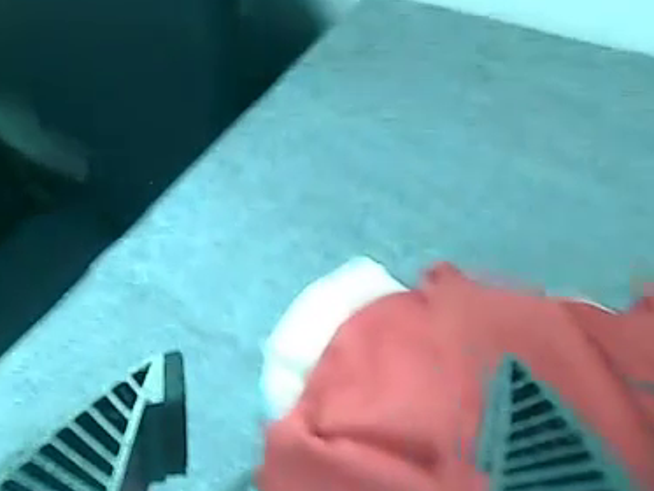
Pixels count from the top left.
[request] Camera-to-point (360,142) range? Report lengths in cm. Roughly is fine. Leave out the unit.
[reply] 50
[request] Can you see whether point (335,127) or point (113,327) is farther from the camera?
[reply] point (335,127)
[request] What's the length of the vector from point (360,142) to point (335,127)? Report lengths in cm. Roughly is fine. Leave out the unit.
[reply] 2
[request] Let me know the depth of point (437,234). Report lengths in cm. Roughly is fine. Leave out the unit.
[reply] 46
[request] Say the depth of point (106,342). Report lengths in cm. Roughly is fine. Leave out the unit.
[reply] 44
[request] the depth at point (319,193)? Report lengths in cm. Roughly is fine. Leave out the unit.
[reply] 49
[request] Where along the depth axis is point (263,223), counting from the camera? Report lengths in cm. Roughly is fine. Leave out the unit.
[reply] 48
